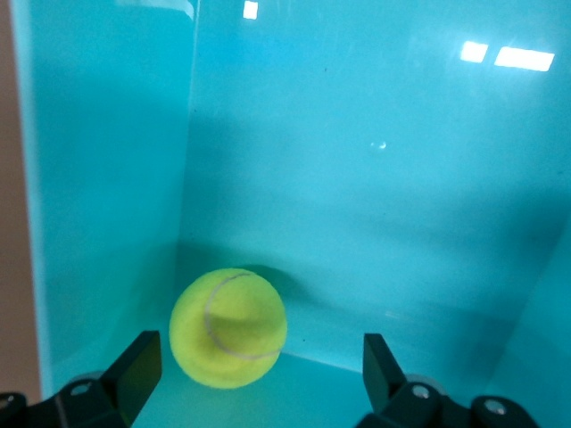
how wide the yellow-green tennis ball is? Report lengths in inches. 2.4 inches
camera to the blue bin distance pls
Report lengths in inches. 7.6 inches
